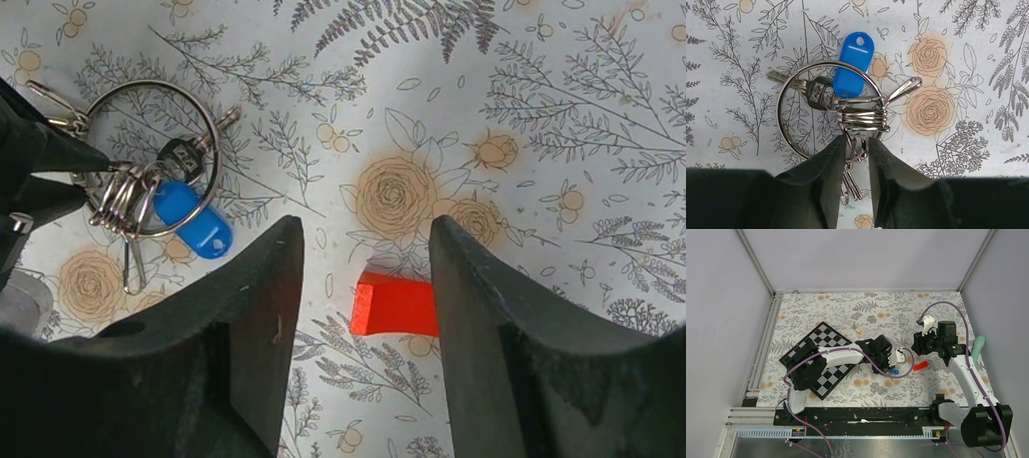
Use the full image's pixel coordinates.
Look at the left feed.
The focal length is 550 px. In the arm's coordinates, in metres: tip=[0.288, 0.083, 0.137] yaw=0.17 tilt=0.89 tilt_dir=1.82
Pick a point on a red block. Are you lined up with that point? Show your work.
Red block: at (398, 305)
Where the gripper would land if lowered vertically: (395, 198)
Offset right in the image ≈ 0.001 m
Offset up in the image ≈ -0.051 m
Image right, in the arm's axes = (cos(yaw), sin(yaw)) = (cos(0.17), sin(0.17)) = (0.986, 0.169)
Image up, in the arm's axes = (-sin(yaw), cos(yaw)) = (-0.169, 0.986)
Move = offset right · image right + offset up · image up = 0.001 · (0.986, 0.169) + (-0.051) · (-0.169, 0.986) = (0.010, -0.050) m
Goal = tip + move = (0.288, 0.083) + (0.010, -0.050) = (0.298, 0.033) m
Length of the move = √(0.010² + (-0.050)²) = 0.051 m
Lined up (within 0.02 m)? 0.051 ≥ 0.02, so no
